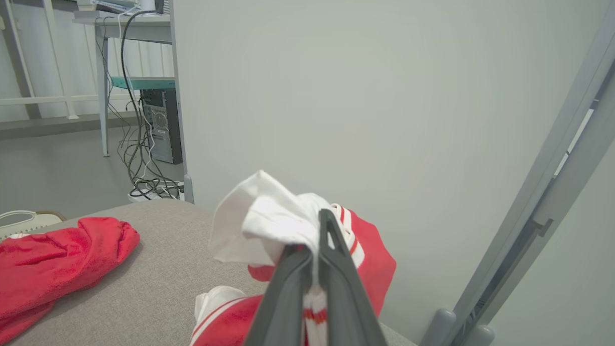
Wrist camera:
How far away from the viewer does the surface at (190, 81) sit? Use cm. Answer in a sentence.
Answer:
The distance between the lens and the surface at (190, 81) is 81.3 cm.
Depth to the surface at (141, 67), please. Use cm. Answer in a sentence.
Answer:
Measured from the camera, the surface at (141, 67) is 238.1 cm away.
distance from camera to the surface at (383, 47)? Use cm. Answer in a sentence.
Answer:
The surface at (383, 47) has a depth from the camera of 46.2 cm.
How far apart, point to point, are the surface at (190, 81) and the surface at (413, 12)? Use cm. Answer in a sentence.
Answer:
The vector from the surface at (190, 81) to the surface at (413, 12) has a length of 67.0 cm.
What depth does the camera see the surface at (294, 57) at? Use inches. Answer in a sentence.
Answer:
The surface at (294, 57) is at a depth of 22.6 in.
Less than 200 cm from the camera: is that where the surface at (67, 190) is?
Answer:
yes
